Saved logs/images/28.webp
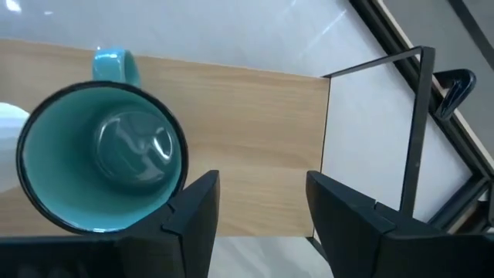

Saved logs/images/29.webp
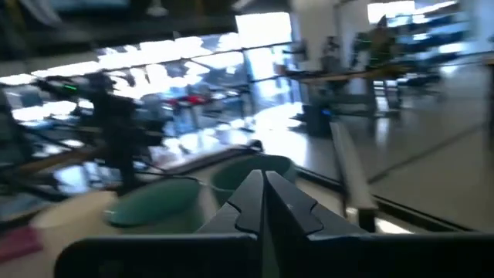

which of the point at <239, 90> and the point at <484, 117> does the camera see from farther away the point at <239, 90>
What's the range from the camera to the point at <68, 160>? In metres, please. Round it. roughly 1.48 m
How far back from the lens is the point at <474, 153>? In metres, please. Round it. roughly 2.02 m
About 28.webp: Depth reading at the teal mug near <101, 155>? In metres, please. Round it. roughly 0.26 m
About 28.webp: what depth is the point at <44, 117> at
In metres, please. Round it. roughly 0.17 m
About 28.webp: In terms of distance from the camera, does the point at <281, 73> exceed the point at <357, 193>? yes
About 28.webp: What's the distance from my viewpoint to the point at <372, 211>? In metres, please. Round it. roughly 0.07 m
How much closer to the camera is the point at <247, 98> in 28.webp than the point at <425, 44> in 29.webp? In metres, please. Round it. 3.43 m
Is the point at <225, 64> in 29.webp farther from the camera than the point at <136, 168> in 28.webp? yes
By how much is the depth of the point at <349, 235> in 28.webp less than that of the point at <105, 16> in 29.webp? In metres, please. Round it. 3.64 m
